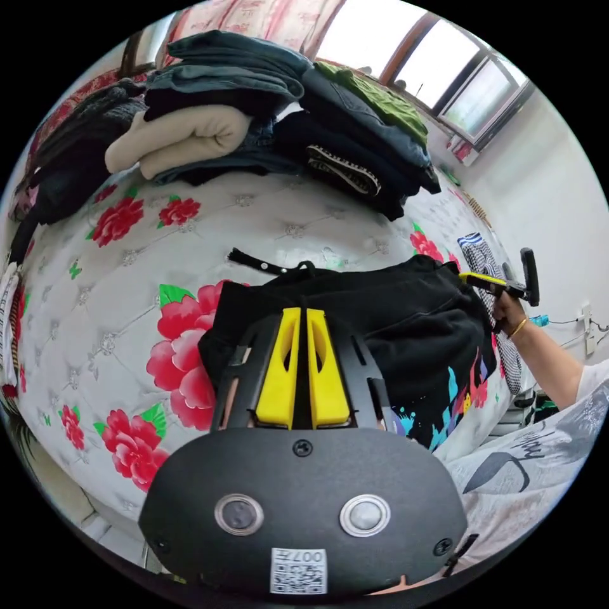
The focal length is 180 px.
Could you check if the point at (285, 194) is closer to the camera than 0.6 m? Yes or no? yes
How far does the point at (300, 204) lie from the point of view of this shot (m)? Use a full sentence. Along the camera's viewing axis, the point at (300, 204) is 0.397 m out.
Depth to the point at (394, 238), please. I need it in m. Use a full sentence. Looking through the camera, the point at (394, 238) is about 0.463 m away.
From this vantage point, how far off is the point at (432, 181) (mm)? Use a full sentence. The depth of the point at (432, 181) is 305 mm.
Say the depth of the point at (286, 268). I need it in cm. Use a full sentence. Seen from the camera, the point at (286, 268) lies at a depth of 32.2 cm.
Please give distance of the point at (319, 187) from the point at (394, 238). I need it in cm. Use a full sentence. The distance separating the point at (319, 187) and the point at (394, 238) is roughly 26.4 cm.
